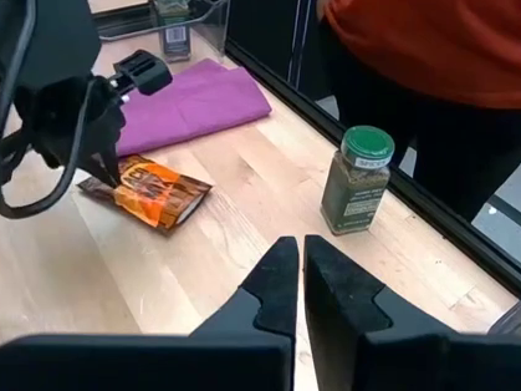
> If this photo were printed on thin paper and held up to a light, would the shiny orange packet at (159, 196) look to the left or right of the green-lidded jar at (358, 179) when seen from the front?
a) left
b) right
a
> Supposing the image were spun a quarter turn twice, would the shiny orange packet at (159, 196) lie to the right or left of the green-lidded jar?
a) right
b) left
a
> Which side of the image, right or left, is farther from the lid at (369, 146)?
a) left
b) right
a
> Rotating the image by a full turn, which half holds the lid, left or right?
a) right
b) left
a
